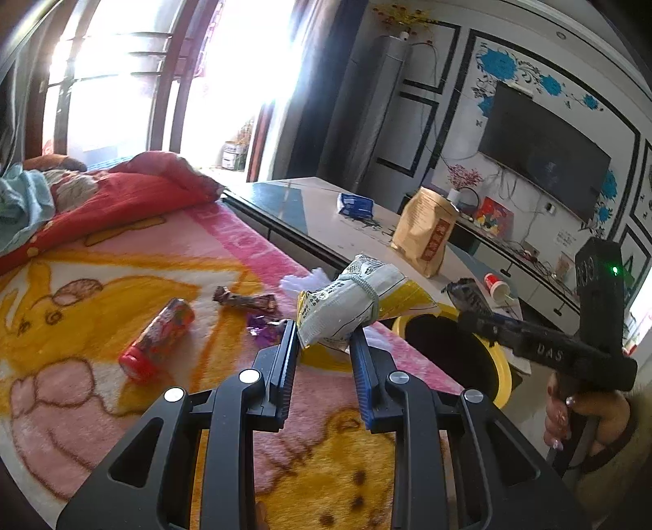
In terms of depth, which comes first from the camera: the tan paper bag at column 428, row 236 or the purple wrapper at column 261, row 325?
purple wrapper
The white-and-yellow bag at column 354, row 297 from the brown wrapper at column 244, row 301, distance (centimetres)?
18.7
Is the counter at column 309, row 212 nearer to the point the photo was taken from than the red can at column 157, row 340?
Nope.
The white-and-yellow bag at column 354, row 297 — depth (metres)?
0.116
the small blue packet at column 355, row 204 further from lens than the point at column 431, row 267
Yep.
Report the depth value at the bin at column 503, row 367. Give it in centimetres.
37.6
